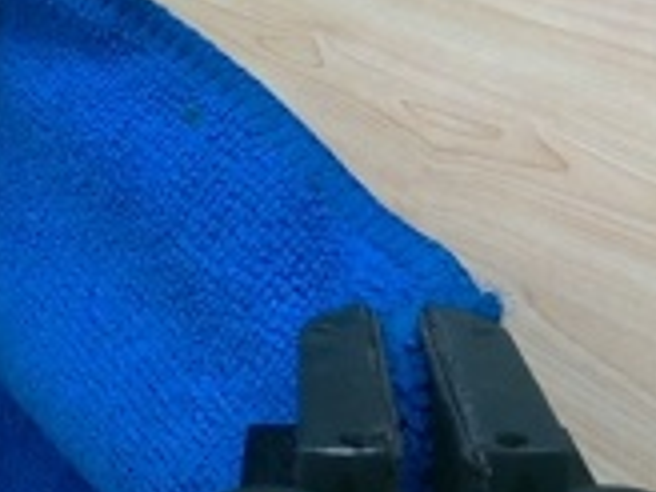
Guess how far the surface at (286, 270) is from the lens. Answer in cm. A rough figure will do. 12 centimeters
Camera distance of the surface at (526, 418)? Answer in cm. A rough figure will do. 8 centimeters
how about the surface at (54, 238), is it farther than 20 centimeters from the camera nope
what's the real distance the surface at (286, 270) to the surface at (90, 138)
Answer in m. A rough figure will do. 0.05 meters
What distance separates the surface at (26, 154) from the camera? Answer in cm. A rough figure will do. 15 centimeters
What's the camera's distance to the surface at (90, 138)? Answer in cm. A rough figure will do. 14 centimeters
